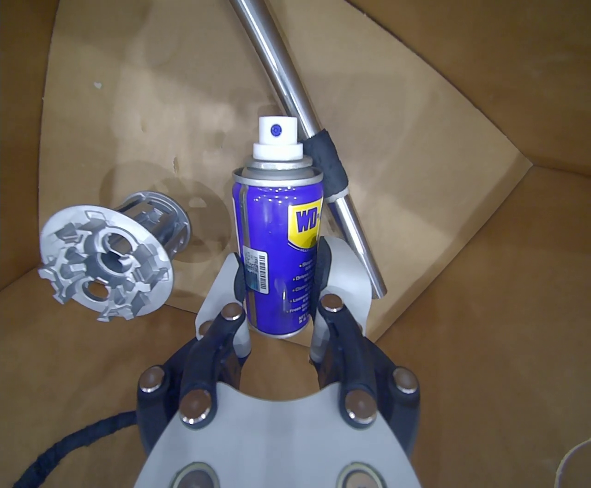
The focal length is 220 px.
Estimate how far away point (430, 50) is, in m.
0.104
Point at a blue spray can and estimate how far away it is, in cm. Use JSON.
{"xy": [273, 217], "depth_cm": 9.6}
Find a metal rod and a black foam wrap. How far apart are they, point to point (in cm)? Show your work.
Metal rod: at (286, 83), depth: about 10.2 cm
Black foam wrap: at (326, 151), depth: about 11.5 cm
Difference across the image: about 3.5 cm
Depth difference = 11.5 - 10.2 = 1.3 cm
Straight-line distance = sqrt(difference across the image^2 + depth difference^2) = sqrt(3.5^2 + 1.3^2) = 3.7 cm
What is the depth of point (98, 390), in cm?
11.3
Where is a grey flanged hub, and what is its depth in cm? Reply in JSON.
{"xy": [106, 263], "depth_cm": 9.9}
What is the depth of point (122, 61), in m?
0.101
